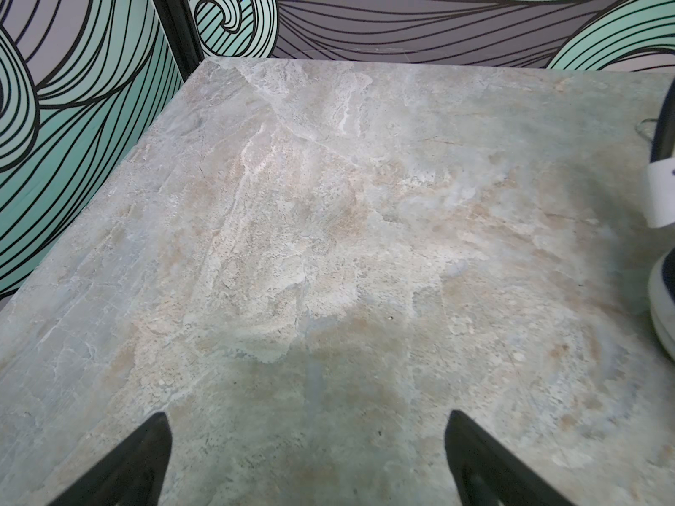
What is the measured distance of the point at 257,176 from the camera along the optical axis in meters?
0.244

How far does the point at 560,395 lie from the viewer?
15.8 centimetres

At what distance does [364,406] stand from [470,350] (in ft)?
0.221

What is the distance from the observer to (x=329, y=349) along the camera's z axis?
0.540 ft

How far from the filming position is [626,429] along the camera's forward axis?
151 millimetres

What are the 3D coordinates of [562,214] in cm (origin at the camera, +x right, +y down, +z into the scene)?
(16.2, -2.6, 22.7)

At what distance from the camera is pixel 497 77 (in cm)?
33.7

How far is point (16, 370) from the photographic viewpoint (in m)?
0.148

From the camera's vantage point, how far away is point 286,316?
174 millimetres

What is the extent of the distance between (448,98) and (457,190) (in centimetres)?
13.0

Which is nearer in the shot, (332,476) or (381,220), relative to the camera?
(332,476)

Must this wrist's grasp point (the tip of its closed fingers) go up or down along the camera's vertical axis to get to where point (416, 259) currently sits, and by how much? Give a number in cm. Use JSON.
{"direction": "up", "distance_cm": 4.8}

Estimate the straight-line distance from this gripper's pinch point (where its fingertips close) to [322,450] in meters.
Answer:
0.058

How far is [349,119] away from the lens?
293 millimetres

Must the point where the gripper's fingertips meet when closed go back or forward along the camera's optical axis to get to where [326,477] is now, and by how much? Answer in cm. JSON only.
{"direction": "forward", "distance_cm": 3.9}

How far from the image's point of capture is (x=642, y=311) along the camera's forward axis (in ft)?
0.611

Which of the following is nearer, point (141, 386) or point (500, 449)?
point (500, 449)

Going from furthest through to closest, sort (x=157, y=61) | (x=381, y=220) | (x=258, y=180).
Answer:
1. (x=157, y=61)
2. (x=258, y=180)
3. (x=381, y=220)

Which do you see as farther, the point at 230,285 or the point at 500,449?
the point at 230,285

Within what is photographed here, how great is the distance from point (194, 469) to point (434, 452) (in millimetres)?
116

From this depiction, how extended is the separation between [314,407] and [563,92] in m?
0.373

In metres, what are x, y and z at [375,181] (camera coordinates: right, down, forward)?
(0.030, -0.056, 0.244)

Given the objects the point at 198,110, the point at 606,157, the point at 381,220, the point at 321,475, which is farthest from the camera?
the point at 198,110

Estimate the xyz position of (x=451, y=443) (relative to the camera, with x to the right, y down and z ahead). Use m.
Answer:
(0.034, 0.054, 0.089)

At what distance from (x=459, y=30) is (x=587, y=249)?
0.275 metres

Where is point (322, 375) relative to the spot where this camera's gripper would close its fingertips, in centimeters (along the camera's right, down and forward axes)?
(0.2, 1.0, 6.4)

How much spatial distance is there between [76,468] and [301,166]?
0.770ft
